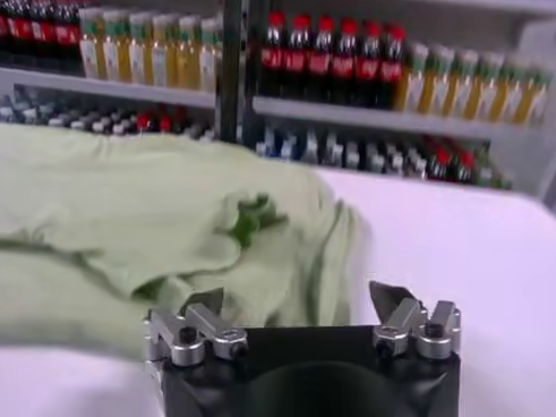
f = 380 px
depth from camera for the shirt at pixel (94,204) It's 33.4 cm away.
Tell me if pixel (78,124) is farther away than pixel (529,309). Yes
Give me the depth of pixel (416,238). Somewhere near 33.9 cm.
